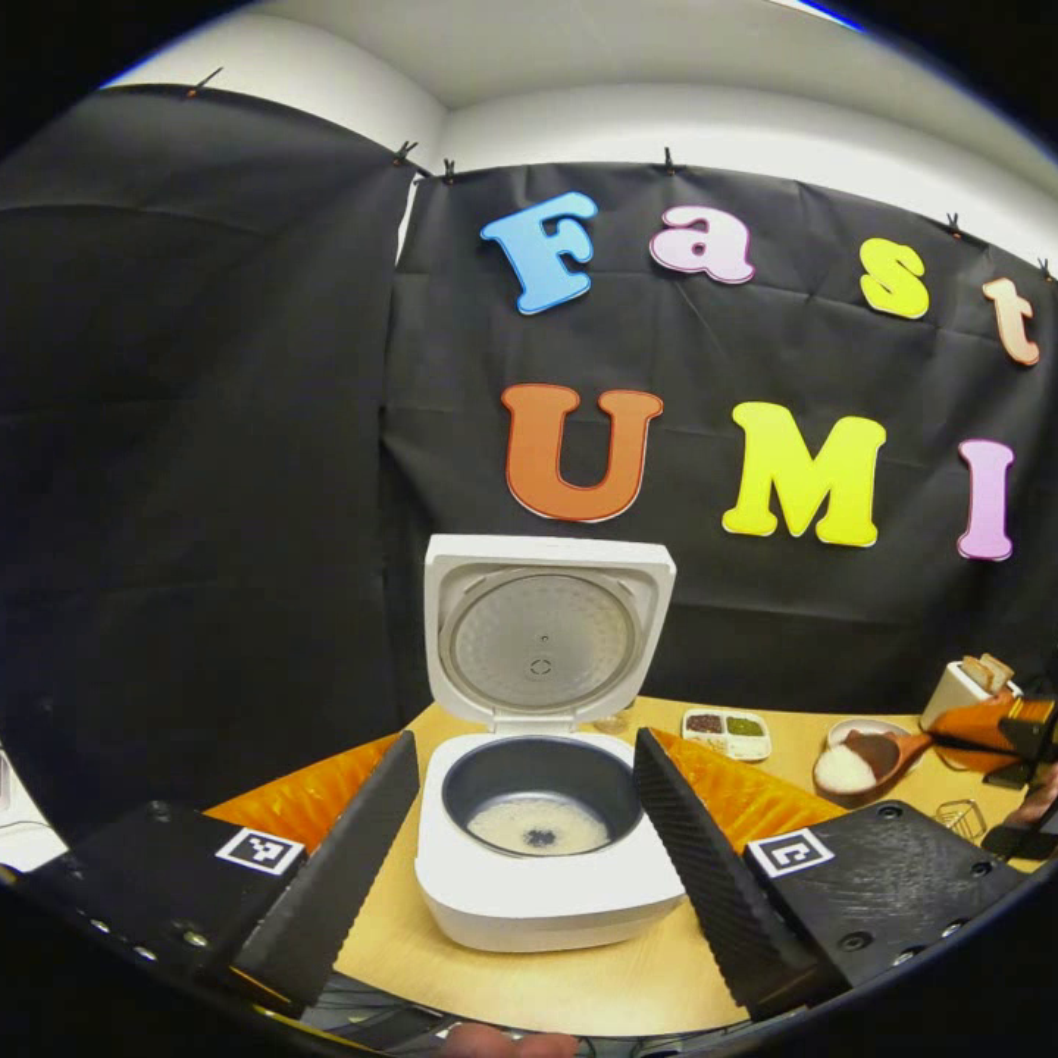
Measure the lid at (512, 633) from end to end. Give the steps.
Physical span ≈ 22.2 cm
Edge pixels: (425, 631), (657, 637)
Span in pixels = sqrt((657 - 425)^2 + (637 - 631)^2) = 232 px
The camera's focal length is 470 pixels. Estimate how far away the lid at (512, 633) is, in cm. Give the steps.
Depth = focal length * physical span / span in pixels = 470 * 22.2 / 232 = 45.0 cm
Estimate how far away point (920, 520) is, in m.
0.72
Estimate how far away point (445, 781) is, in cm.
38.1
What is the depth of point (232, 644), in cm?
68.2
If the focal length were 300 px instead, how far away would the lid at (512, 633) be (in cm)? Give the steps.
Depth = focal length * physical span / span in pixels = 300 * 22.2 / 232 = 28.7 cm
